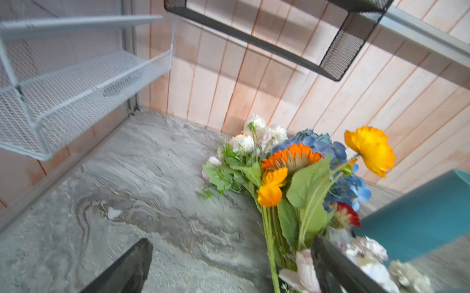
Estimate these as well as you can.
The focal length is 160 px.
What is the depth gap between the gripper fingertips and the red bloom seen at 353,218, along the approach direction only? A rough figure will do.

19 cm along the approach axis.

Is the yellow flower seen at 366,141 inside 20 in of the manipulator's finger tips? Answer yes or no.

Yes.

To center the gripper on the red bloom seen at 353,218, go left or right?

The answer is right.

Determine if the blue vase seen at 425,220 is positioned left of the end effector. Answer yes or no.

No.

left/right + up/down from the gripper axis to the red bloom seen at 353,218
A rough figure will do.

The gripper should go 26 cm right and 19 cm down.

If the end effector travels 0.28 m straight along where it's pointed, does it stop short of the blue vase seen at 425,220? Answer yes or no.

No.

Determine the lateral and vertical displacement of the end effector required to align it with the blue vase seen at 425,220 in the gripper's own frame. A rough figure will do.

Go 34 cm right and 14 cm down.

